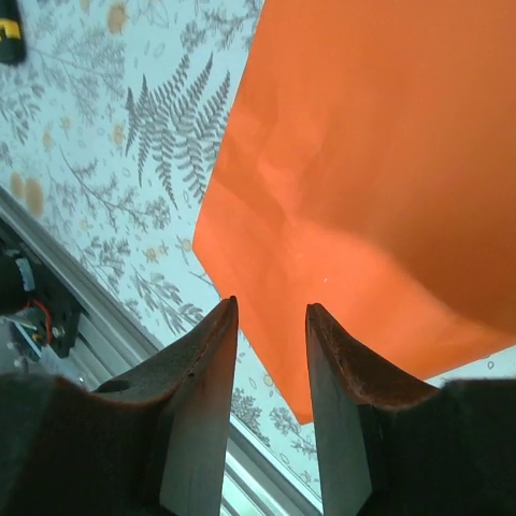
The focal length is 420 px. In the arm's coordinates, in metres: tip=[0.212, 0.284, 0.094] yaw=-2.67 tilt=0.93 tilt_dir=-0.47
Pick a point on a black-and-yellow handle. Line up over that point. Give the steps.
Black-and-yellow handle: at (1, 27)
Going straight down, the gripper lands at: (373, 274)
Offset right in the image ≈ -0.357 m
Offset up in the image ≈ 0.188 m
Image right, in the arm's axes = (cos(yaw), sin(yaw)) = (cos(-2.67), sin(-2.67)) = (-0.891, -0.454)
Image up, in the arm's axes = (-sin(yaw), cos(yaw)) = (0.454, -0.891)
Move = offset right × image right + offset up × image up = -0.357 × (-0.891, -0.454) + 0.188 × (0.454, -0.891) = (0.403, -0.005) m
New position = tip + move = (0.212, 0.284) + (0.403, -0.005) = (0.615, 0.279) m
Distance to move = √(0.403² + (-0.005)²) = 0.403 m
Already lined up (within 0.02 m)? 0.403 ≥ 0.02, so no
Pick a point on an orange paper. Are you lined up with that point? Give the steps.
Orange paper: at (415, 177)
Going straight down, the gripper lands at: (373, 274)
Offset right in the image ≈ 0.035 m
Offset up in the image ≈ 0.046 m
Image right, in the arm's axes = (cos(yaw), sin(yaw)) = (cos(-2.67), sin(-2.67)) = (-0.891, -0.454)
Image up, in the arm's axes = (-sin(yaw), cos(yaw)) = (0.454, -0.891)
Move = offset right × image right + offset up × image up = 0.035 × (-0.891, -0.454) + 0.046 × (0.454, -0.891) = (-0.010, -0.057) m
New position = tip + move = (0.212, 0.284) + (-0.010, -0.057) = (0.202, 0.227) m
Distance to move = √((-0.010)² + (-0.057)²) = 0.058 m
Lined up (within 0.02 m)? 0.058 ≥ 0.02, so no
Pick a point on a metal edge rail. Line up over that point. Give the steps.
Metal edge rail: at (255, 488)
Going straight down, the gripper lands at: (373, 274)
Offset right in the image ≈ -0.083 m
Offset up in the image ≈ -0.162 m
Image right, in the arm's axes = (cos(yaw), sin(yaw)) = (cos(-2.67), sin(-2.67)) = (-0.891, -0.454)
Image up, in the arm's axes = (-sin(yaw), cos(yaw)) = (0.454, -0.891)
Move = offset right × image right + offset up × image up = -0.083 × (-0.891, -0.454) + (-0.162) × (0.454, -0.891) = (0.000, 0.182) m
New position = tip + move = (0.212, 0.284) + (0.000, 0.182) = (0.212, 0.466) m
Distance to move = √(0.000² + 0.182²) = 0.182 m
Already lined up (within 0.02 m)? 0.182 ≥ 0.02, so no
